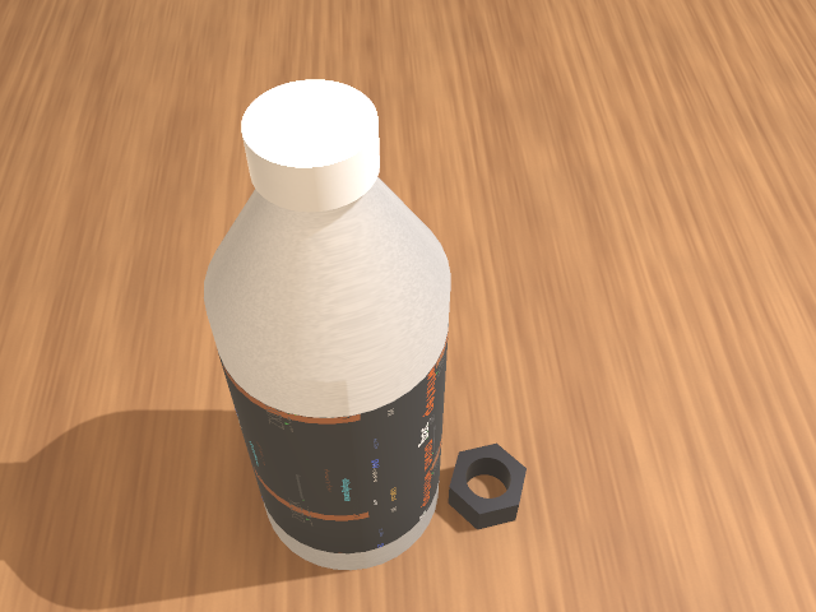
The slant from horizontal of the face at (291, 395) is 90 degrees.
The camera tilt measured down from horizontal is 51 degrees.
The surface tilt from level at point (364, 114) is 0 degrees.
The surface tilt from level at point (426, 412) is 90 degrees.
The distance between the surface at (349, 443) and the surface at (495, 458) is 9.7 cm.
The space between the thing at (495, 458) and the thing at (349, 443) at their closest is 0.4 cm.
